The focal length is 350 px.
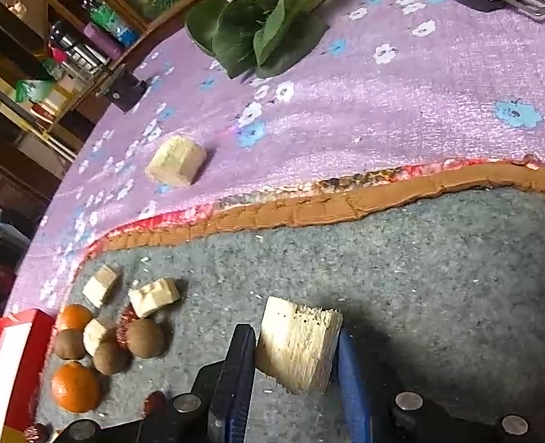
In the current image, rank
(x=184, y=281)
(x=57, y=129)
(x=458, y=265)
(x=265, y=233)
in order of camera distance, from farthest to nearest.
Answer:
(x=57, y=129) > (x=184, y=281) > (x=265, y=233) > (x=458, y=265)

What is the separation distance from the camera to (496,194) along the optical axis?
4.18 inches

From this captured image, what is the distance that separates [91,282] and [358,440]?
21.8 cm

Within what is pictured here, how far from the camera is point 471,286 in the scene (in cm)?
10.5

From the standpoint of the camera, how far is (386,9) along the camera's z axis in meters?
0.25

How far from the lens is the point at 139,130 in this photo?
431 mm

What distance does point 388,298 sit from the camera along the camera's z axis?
0.12m

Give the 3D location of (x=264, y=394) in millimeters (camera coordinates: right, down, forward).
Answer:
(-4, 72, 135)

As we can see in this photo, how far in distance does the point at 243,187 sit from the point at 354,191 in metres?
0.08

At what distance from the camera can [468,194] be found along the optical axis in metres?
0.11

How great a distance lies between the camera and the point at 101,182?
1.378ft

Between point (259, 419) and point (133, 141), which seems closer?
point (259, 419)

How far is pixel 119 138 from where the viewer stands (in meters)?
0.48

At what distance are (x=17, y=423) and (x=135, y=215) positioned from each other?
0.23 metres

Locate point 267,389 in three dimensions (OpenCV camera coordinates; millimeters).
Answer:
(-3, 70, 136)

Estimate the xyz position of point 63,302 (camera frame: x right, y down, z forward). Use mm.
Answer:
(-223, 82, 321)

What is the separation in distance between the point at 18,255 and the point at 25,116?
2.15 meters

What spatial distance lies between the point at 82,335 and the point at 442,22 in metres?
0.33

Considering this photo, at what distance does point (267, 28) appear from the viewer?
10.18 inches

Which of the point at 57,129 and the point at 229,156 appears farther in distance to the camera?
the point at 57,129

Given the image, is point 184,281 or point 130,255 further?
point 130,255

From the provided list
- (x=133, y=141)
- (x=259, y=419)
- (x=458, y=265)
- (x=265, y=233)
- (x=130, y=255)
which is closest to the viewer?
(x=458, y=265)

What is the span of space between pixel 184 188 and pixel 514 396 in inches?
9.79
